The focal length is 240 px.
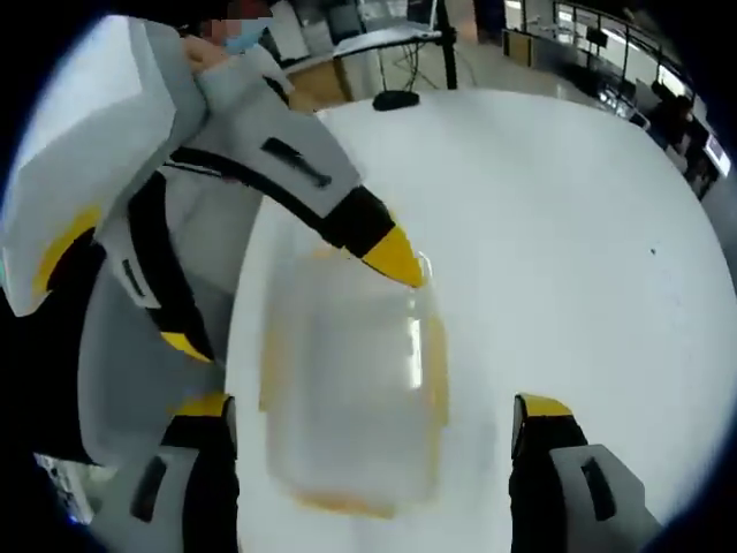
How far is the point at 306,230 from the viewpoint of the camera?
0.938 feet

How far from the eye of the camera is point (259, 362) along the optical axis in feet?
0.728

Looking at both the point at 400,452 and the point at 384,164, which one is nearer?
the point at 400,452

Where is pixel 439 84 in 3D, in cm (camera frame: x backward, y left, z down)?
(-73.5, -27.8, -82.7)

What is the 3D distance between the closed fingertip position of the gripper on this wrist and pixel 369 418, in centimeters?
7.9

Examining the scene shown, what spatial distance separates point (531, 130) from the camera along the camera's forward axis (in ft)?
1.016

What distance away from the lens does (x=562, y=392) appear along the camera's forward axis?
0.150 meters

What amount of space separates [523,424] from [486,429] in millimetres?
124

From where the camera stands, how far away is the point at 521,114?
0.339 m

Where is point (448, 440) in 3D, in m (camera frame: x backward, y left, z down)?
(-0.160, -0.061, 0.126)

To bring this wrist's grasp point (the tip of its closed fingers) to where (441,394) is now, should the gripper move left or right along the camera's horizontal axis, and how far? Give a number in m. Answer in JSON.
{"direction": "right", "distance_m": 0.045}

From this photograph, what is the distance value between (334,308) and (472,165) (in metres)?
0.260

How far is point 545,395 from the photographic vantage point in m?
0.154

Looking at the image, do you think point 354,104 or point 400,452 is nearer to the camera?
point 400,452

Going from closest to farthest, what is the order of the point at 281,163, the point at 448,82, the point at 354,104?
1. the point at 281,163
2. the point at 354,104
3. the point at 448,82

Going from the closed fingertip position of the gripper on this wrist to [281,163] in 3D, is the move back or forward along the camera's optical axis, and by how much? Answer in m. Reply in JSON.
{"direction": "back", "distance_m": 0.057}

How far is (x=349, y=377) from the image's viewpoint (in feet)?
0.657

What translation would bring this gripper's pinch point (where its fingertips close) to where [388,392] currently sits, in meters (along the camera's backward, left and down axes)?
(-0.061, -0.002, 0.035)

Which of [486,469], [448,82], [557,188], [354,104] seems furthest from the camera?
[448,82]

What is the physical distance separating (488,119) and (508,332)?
392mm

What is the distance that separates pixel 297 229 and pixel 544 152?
39.8cm

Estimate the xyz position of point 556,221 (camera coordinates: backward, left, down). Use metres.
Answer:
(-0.223, -0.219, -0.074)

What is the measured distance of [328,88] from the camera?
4.548 feet

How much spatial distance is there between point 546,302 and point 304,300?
9.49 inches

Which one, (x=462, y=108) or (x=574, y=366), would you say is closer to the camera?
(x=574, y=366)

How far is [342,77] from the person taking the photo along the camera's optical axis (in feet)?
4.514

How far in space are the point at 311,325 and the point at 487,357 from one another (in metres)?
0.164
